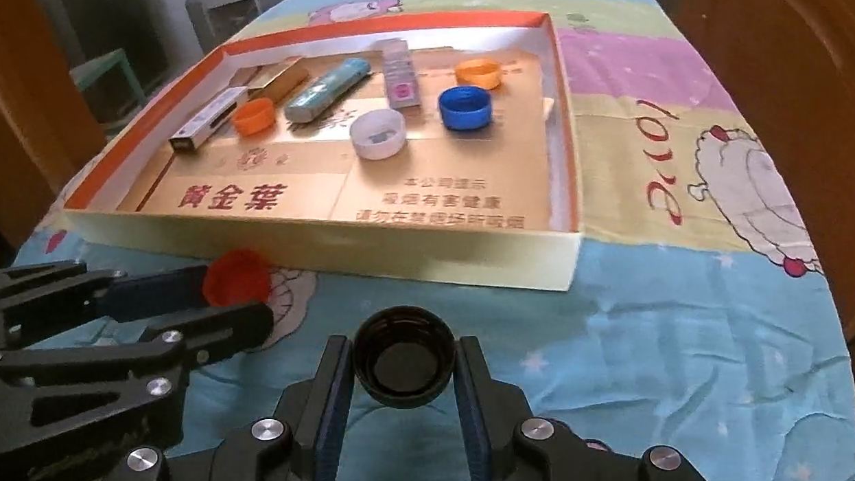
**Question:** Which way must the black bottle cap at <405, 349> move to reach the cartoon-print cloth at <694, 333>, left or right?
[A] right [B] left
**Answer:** A

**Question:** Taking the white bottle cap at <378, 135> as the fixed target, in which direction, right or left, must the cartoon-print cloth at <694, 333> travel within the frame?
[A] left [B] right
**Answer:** A

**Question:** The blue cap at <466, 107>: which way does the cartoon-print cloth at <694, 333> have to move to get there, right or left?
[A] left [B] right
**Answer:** A

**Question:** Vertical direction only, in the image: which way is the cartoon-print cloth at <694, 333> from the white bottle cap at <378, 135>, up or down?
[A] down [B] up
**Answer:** A

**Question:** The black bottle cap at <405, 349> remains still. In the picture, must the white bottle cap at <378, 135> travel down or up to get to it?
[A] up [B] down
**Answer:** B

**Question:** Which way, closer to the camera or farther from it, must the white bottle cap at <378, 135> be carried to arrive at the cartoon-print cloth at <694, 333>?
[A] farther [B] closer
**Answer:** B

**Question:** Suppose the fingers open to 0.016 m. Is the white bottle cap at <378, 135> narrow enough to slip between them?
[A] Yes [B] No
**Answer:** B

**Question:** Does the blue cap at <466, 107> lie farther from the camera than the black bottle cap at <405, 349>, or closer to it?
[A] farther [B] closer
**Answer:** A

